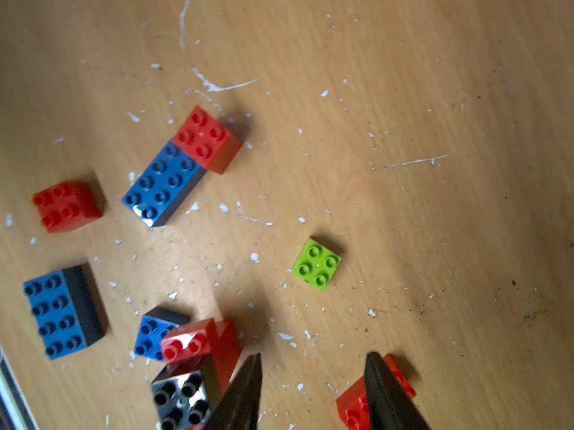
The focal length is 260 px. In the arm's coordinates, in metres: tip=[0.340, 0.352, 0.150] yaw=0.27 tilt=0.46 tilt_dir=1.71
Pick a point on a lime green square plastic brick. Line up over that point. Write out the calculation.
Lime green square plastic brick: pixel (318, 263)
Where the gripper would land: (297, 279)
Offset right in the image ≈ 0.016 m
Offset up in the image ≈ 0.016 m
Image right, in the arm's axes = (cos(yaw), sin(yaw)) = (cos(0.27), sin(0.27)) = (0.964, 0.267)
Image up, in the arm's axes = (-sin(yaw), cos(yaw)) = (-0.267, 0.964)
Move = offset right × image right + offset up × image up = 0.016 × (0.964, 0.267) + 0.016 × (-0.267, 0.964) = (0.011, 0.020) m
Goal = tip + move = (0.340, 0.352) + (0.011, 0.020) = (0.351, 0.372) m
Distance to move = √(0.011² + 0.020²) = 0.023 m
Lined up before moving (within 0.02 m)? 0.023 ≥ 0.02, so no
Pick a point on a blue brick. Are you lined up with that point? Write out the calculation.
Blue brick: pixel (171, 176)
Where the gripper would land: (297, 279)
Offset right in the image ≈ -0.100 m
Offset up in the image ≈ 0.081 m
Image right, in the arm's axes = (cos(yaw), sin(yaw)) = (cos(0.27), sin(0.27)) = (0.964, 0.267)
Image up, in the arm's axes = (-sin(yaw), cos(yaw)) = (-0.267, 0.964)
Move = offset right × image right + offset up × image up = -0.100 × (0.964, 0.267) + 0.081 × (-0.267, 0.964) = (-0.118, 0.051) m
Goal = tip + move = (0.340, 0.352) + (-0.118, 0.051) = (0.222, 0.403) m
Distance to move = √((-0.118)² + 0.051²) = 0.129 m
Lined up (within 0.02 m)? 0.129 ≥ 0.02, so no
